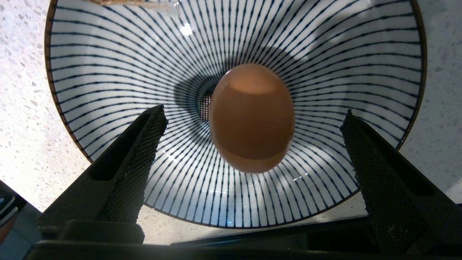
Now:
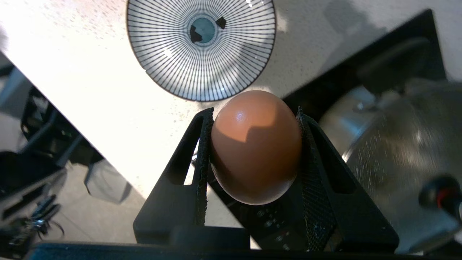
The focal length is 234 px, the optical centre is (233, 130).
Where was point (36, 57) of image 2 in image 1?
out of view
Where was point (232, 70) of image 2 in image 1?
[267, 176]
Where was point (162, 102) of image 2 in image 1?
hidden
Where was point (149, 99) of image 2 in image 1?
hidden
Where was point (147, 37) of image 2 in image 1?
[110, 93]
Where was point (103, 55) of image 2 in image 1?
[32, 94]
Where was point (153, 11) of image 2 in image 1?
[126, 44]
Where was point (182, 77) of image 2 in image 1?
[172, 166]
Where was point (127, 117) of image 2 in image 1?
hidden
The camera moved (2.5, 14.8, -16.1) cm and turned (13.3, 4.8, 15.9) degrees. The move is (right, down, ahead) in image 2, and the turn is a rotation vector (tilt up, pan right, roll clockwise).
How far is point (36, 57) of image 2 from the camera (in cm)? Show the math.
Match in image 1: out of view, so can't triangulate
Depth ≈ 29.1 cm
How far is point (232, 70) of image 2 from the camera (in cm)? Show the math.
Match in image 1: (267, 176)
Lens distortion: small
Corrected for the turn = (267, 176) rotated by (-13.3, -4.8, -15.9) degrees = (269, 225)
Shift in y = 225 − 70 = 155 px
Pixels from centre = 225 − 130 = 95 px
Depth = (focal length × move down − pixels from centre × move ahead) ÷ shift = (234 × 14.8 − 95 × (-16.1)) ÷ 155 = (3463.2 − (-1529.5)) ÷ 155 = 4992.7 ÷ 155 = 32.2 cm
